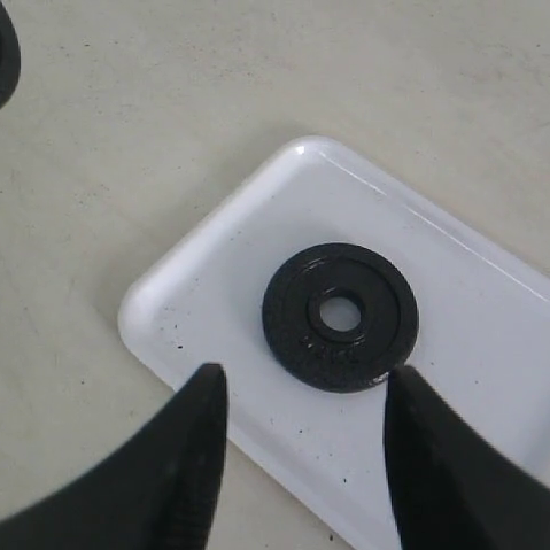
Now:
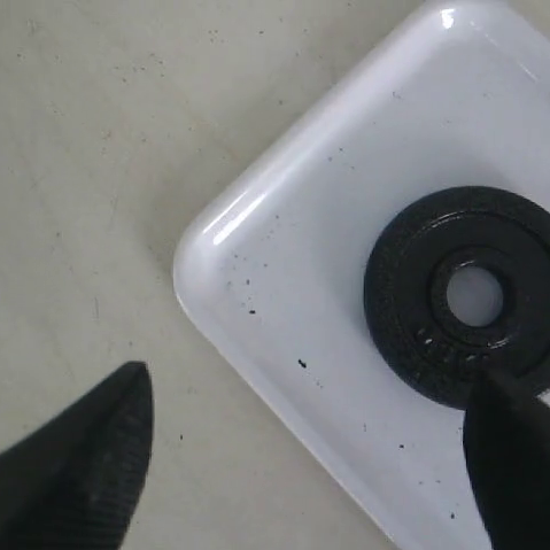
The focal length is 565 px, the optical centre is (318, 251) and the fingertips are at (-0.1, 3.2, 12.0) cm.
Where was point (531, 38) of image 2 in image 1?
[356, 159]
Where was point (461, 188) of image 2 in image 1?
[321, 245]
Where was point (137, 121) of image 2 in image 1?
[90, 227]
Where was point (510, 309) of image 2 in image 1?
[363, 317]
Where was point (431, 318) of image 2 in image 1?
[311, 329]
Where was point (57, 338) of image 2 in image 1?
[22, 384]
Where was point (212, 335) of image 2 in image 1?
[153, 366]
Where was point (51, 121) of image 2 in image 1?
[23, 232]
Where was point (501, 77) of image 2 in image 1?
[341, 182]
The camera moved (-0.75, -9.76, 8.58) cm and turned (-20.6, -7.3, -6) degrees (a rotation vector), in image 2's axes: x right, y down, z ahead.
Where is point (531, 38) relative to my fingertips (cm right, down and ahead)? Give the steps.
Match in image 1: (356, 159)
Lens distortion: small
Corrected for the turn = (356, 159) rotated by (20.6, 7.3, 6) degrees = (463, -68)
Parallax in y = -68 - 38 = -106 px
Pixels from centre = -68 - 251 = -319 px
Depth = (focal length * move down - pixels from centre * move ahead) / parallax = (565 * (-9.76) - (-319) * 8.58) / (-106) = (-5514.4 - (-2737.02)) / (-106) = -2777.38 / (-106) = 26.2 cm
Right of the camera ≈ 9.7 cm
Down from the camera ≈ -9.7 cm
From the fingertips = (right, down, depth) - fingertips = (9.7, -9.7, 26.2) - (-0.1, 3.2, 12.0) = (9.8, -12.9, 14.2) cm
Between the fingers? no
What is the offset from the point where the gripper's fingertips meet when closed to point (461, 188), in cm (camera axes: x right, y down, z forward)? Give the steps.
Match in image 1: (321, 245)
Lens distortion: small
Corrected for the turn = (321, 245) rotated by (20.6, 7.3, 6) degrees = (409, 35)
Parallax in y = 35 - 188 = -153 px
Pixels from centre = 35 - 251 = -216 px
Depth = (focal length * move down - pixels from centre * move ahead) / parallax = (565 * (-9.76) - (-216) * 8.58) / (-153) = (-5514.4 - (-1853.28)) / (-153) = -3661.12 / (-153) = 23.9 cm
Right of the camera = (x - centre x) * depth / focal length = (461 - 318) * 23.9 / 565 = 6.0 cm
Down from the camera = (y - centre y) * depth / focal length = (188 - 251) * 23.9 / 565 = -2.7 cm
From the fingertips = (right, down, depth) - fingertips = (6.0, -2.7, 23.9) - (-0.1, 3.2, 12.0) = (6.1, -5.9, 11.9) cm
Between the fingers? no
